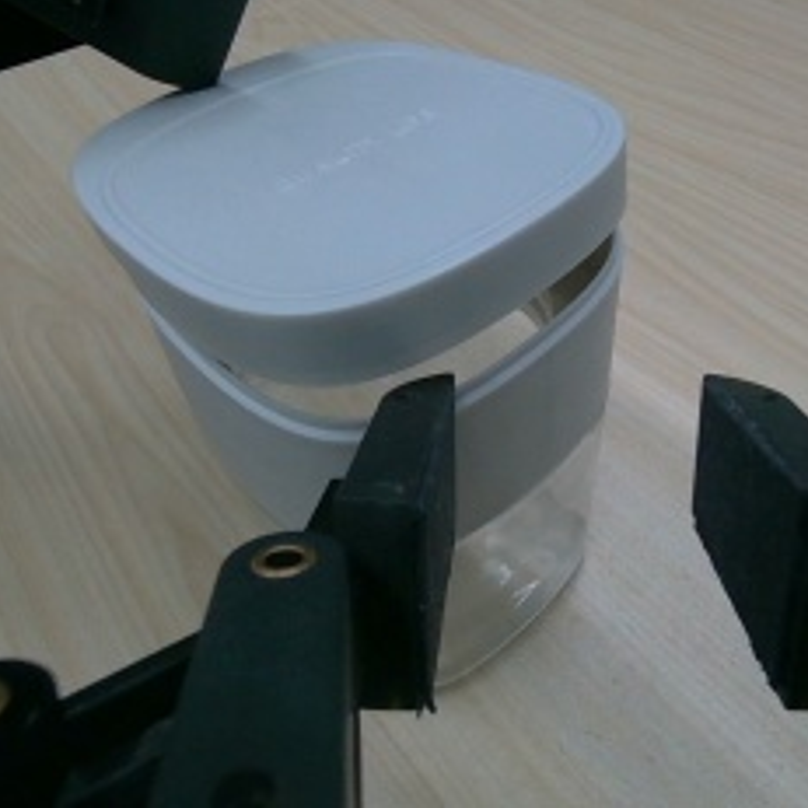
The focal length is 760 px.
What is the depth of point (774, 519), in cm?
8.0
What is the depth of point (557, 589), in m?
0.193
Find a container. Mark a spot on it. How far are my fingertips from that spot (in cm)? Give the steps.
Where the fingertips would meet: pixel (572, 446), depth ≈ 11.2 cm
Container: pixel (351, 204), depth ≈ 11.8 cm
Ahead = object depth - fingertip depth = 11.8 - 11.2 = 0.6 cm
Right of the fingertips ≈ -3.4 cm
Down from the fingertips ≈ -3.7 cm
Distance = √(ahead² + right² + down²) = √(0.6² + (-3.4)² + (-3.7)²) = 5.1 cm
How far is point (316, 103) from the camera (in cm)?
13.9
